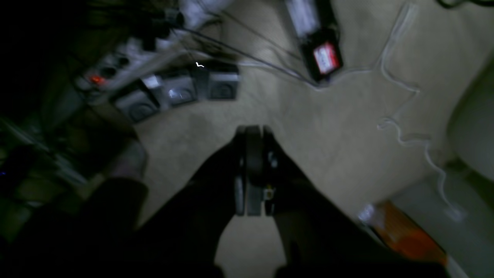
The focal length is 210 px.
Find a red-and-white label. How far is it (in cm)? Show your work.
Location: (325, 52)
Endpoints: (321, 44), (331, 71)
Size in the image = √((331 - 321)² + (71 - 44)²) = 29 px
True size ≈ 8.3 cm
Depth = focal length × true size / size in the image = 210 × 8.3 / 29 = 60.1 cm
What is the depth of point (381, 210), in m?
1.30
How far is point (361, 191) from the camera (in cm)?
126.4
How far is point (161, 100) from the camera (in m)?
0.63
